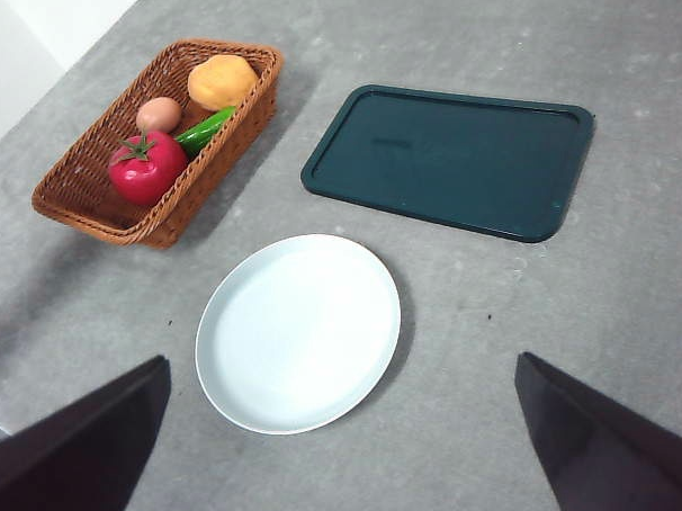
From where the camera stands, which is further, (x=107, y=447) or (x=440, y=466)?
(x=440, y=466)

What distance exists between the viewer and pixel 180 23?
822 millimetres

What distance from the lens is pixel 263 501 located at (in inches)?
15.10

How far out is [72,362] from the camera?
19.89 inches

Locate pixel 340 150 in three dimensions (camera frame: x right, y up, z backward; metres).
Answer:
(-0.001, 0.117, -0.561)

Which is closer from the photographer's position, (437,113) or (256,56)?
(437,113)

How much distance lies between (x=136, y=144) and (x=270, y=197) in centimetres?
15.2

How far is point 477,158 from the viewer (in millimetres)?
501

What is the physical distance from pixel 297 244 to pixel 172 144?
0.19 meters

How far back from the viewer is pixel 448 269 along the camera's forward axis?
44.7 cm

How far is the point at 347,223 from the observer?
507mm

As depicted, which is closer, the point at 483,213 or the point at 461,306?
the point at 461,306

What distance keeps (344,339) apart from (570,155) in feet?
0.88

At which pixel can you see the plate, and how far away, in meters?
(298,332), 0.448 meters

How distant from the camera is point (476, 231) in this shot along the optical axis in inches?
18.07

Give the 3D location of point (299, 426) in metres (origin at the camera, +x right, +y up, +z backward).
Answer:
(-0.032, -0.132, -0.396)

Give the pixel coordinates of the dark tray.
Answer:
(452, 159)

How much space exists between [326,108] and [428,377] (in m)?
0.35

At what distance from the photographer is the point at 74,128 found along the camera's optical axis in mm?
735
